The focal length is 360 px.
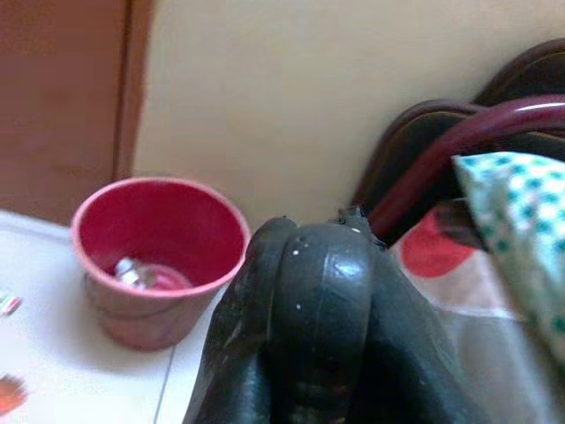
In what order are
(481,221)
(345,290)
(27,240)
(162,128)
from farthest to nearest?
(27,240) > (162,128) > (481,221) > (345,290)

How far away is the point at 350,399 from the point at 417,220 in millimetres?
576

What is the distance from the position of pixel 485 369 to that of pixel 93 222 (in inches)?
24.95

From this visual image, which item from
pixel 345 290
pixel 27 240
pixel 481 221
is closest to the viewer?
pixel 345 290

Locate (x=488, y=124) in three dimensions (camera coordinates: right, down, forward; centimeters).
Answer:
(27.9, -11.4, 49.8)

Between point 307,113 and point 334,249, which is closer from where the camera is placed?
point 334,249

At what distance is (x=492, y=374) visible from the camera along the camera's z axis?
383mm

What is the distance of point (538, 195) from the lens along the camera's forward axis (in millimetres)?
418

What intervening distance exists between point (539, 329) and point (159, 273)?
2.353 ft

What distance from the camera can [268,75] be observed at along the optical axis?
22.92 inches

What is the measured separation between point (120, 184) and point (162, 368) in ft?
1.283

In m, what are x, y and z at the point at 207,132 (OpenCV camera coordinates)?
(-0.143, -0.137, 0.660)

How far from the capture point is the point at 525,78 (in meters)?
0.546

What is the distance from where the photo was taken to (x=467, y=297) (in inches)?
17.31

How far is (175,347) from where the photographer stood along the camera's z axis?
2.572ft

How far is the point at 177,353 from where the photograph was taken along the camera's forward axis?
778 mm

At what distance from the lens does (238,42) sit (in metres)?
0.551

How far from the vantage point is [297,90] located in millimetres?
597

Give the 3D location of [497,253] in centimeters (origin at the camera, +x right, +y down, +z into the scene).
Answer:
(25.9, 5.8, 44.3)

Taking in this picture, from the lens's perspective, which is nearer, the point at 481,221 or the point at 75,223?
the point at 481,221

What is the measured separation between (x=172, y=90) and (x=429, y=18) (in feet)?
1.360

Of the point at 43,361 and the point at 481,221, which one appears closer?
the point at 481,221

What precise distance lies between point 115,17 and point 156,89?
11.7 cm
